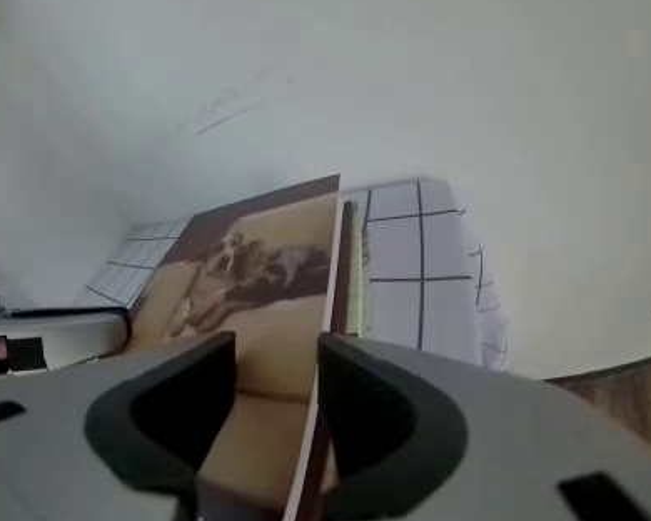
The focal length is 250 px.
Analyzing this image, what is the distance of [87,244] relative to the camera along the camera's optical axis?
1.225 ft

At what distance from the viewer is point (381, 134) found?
22.2 centimetres

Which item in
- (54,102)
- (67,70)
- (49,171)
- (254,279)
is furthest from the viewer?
(49,171)

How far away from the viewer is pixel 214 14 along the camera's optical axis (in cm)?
14.8

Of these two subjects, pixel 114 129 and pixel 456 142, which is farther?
pixel 114 129

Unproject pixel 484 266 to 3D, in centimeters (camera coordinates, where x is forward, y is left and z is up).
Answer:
(30.8, -20.2, -1.3)

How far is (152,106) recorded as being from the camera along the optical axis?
232mm

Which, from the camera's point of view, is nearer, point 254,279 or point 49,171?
point 254,279

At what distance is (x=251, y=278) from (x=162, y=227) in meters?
0.38

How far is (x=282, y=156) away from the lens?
0.26m

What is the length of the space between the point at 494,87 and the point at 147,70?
1.190ft

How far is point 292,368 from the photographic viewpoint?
4.47 inches

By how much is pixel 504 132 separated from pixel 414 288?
16.5 centimetres

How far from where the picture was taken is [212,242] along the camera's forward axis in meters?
0.16

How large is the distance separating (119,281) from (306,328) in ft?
1.27

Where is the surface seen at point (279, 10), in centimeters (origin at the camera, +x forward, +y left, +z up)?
(14.6, 2.9, 20.6)

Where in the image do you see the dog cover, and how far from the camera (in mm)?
(239, 266), 143 mm

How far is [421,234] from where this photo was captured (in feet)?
0.67
